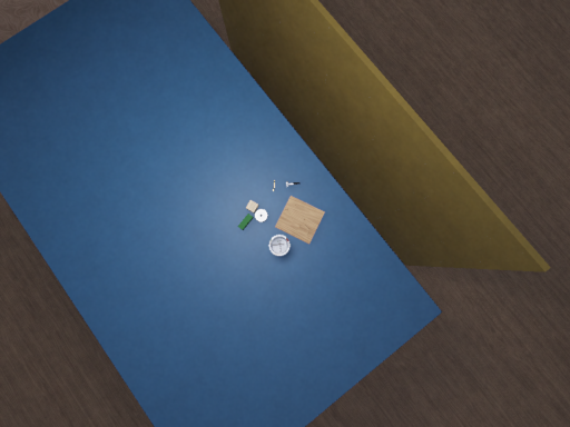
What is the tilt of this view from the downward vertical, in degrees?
8 degrees

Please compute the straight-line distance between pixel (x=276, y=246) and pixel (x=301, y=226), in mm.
105 mm

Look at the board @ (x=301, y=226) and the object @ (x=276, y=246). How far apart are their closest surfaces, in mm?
18 mm

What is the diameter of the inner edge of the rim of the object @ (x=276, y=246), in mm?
57 mm

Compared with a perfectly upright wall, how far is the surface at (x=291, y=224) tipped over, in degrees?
90 degrees

